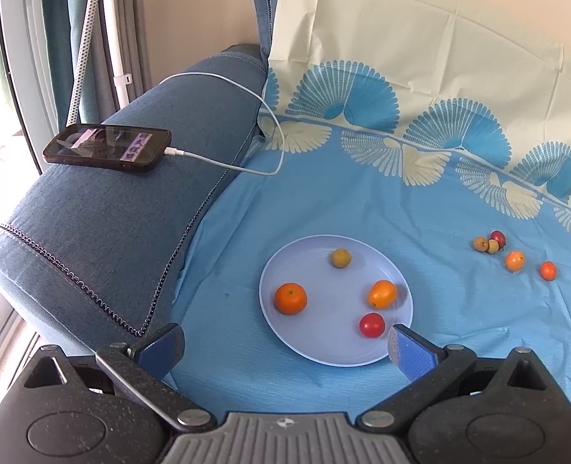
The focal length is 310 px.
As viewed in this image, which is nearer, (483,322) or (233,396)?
(233,396)

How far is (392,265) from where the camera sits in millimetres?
405

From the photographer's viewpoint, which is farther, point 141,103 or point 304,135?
point 304,135

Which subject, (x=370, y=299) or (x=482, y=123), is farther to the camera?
(x=482, y=123)

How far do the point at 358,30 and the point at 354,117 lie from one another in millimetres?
205

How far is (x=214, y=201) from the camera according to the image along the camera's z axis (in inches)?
19.05

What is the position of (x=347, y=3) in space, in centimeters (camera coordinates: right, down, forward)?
(12.9, -49.0, 52.9)

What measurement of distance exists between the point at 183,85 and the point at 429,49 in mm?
513

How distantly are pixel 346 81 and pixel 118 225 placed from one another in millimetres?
559

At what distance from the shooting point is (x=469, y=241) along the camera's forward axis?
1.596 ft

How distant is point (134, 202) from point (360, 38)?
567mm

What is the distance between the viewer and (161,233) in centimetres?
33.3

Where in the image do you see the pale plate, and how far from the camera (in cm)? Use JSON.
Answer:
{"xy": [297, 349], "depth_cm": 32.9}

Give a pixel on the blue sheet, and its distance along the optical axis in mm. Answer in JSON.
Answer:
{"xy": [339, 206], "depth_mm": 513}

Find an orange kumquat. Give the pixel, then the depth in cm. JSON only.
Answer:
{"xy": [382, 294], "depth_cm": 36.8}

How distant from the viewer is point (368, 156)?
626 mm

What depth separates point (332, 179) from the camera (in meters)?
0.57

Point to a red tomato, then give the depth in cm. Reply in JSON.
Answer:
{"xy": [371, 324], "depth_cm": 34.0}

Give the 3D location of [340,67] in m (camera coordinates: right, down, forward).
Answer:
(0.118, -0.359, 0.608)

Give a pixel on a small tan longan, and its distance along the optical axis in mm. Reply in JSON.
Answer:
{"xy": [341, 258], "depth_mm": 413}

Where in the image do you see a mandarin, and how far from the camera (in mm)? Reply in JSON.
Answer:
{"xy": [291, 298], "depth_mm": 350}

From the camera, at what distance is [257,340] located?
1.106 feet

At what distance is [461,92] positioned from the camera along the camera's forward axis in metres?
0.57
